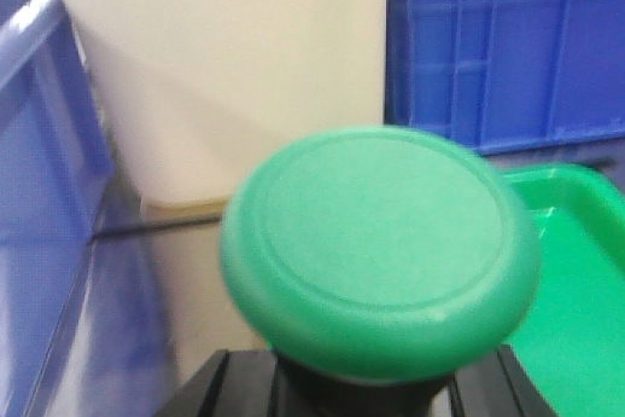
Tell me the coordinates of the green domed push-button in the camera's frame of reference, where the axes are x right, y down, z forward, in millimeters. (2, 2, 71)
